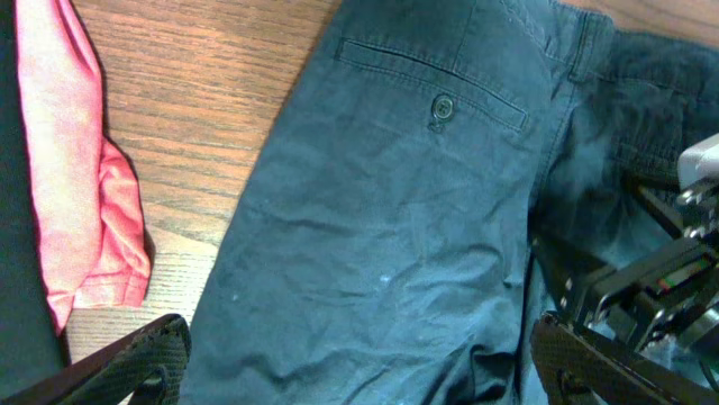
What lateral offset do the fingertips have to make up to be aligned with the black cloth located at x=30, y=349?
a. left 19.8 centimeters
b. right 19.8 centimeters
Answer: a. left 19.8 centimeters
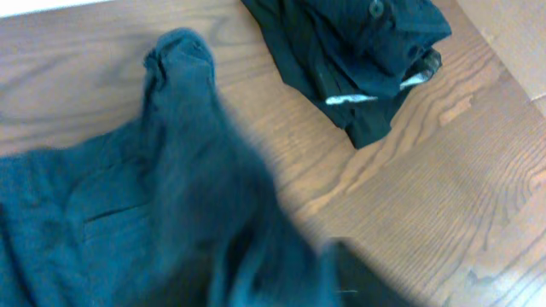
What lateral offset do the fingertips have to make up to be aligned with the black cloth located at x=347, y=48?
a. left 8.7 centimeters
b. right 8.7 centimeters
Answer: b. right 8.7 centimeters
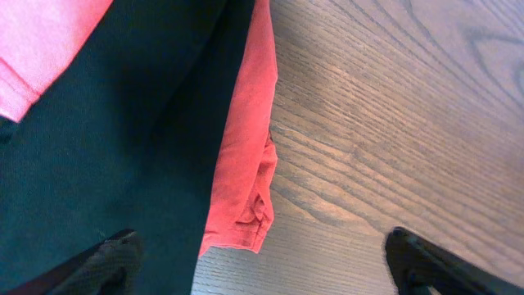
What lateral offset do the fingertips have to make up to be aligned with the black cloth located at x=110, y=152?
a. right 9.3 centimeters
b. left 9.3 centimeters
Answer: b. left 9.3 centimeters
